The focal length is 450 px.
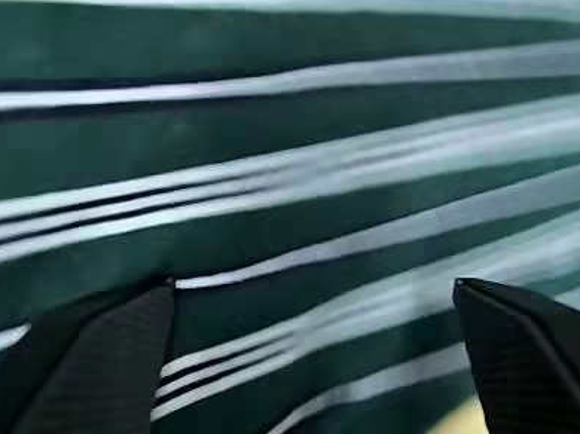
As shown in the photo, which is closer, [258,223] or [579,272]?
[258,223]

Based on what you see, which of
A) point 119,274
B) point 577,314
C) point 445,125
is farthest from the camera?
point 445,125

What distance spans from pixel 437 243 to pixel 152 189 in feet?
0.246

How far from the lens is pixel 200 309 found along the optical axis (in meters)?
0.099

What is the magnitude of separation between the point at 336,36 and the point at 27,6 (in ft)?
0.220

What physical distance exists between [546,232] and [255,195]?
0.094m

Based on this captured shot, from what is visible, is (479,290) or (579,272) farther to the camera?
(579,272)

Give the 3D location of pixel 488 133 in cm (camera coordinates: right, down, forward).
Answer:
(5.8, -2.4, 13.0)

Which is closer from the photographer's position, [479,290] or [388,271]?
[479,290]

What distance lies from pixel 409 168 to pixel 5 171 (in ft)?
0.303

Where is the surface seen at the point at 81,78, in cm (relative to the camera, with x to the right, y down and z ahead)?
(-4.2, -2.8, 9.7)

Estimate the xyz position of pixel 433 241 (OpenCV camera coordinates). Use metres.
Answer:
(0.039, 0.007, 0.122)

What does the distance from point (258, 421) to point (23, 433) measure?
0.057m

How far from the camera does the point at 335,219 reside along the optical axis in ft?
0.365

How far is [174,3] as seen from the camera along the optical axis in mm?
103

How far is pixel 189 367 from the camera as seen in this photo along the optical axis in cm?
9.8

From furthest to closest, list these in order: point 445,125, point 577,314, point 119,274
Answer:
1. point 445,125
2. point 119,274
3. point 577,314

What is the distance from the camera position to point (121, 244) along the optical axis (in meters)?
0.096

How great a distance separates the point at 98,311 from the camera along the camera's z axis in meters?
0.075

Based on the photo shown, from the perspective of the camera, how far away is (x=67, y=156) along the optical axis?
9.6cm

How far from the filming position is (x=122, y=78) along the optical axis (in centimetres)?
9.8

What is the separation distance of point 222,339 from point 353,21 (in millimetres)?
84

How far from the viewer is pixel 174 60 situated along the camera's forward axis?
10.1 centimetres
